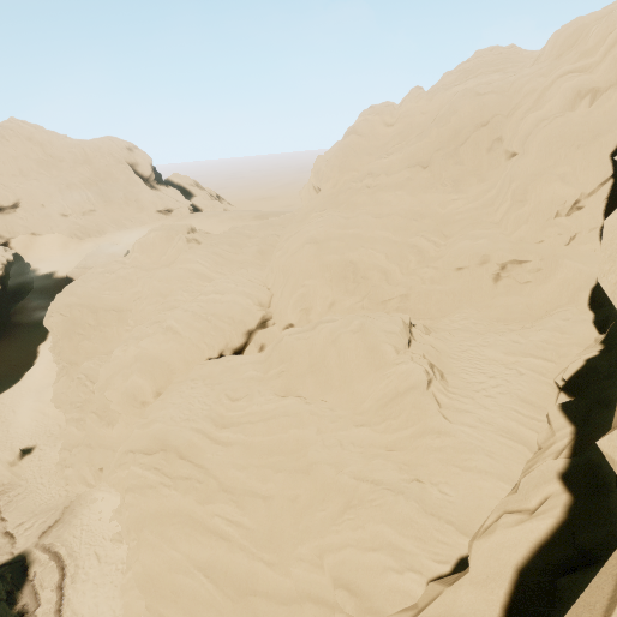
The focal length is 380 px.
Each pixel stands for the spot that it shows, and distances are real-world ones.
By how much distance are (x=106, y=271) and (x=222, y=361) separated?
25.1 meters

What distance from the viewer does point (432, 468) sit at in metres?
13.3

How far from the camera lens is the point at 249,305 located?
89.4 ft

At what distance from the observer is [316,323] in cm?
1943

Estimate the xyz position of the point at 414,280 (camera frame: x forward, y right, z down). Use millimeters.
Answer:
(23245, 6483, -1764)

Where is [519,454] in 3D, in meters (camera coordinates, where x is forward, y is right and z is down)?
(13.21, 7.16, 4.92)

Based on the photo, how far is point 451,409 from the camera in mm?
14593

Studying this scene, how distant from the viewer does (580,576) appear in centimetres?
492

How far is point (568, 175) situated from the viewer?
19055 mm

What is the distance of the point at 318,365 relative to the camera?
19.1m

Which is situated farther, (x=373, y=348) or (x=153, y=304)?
(x=153, y=304)

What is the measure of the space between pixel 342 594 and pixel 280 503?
4539 mm

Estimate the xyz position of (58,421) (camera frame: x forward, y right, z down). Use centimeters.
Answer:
(3830, -2426, 1090)

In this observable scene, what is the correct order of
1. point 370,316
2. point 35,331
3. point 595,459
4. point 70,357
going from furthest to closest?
point 35,331
point 70,357
point 370,316
point 595,459

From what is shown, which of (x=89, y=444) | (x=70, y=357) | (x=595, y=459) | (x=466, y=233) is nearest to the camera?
(x=595, y=459)

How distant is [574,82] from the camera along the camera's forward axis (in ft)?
63.8

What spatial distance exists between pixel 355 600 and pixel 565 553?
30.6ft

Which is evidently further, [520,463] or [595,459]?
[520,463]

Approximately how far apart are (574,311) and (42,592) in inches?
1331

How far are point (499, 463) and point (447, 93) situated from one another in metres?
25.1

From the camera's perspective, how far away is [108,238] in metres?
79.9

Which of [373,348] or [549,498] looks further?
[373,348]

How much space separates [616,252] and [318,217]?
81.0 feet
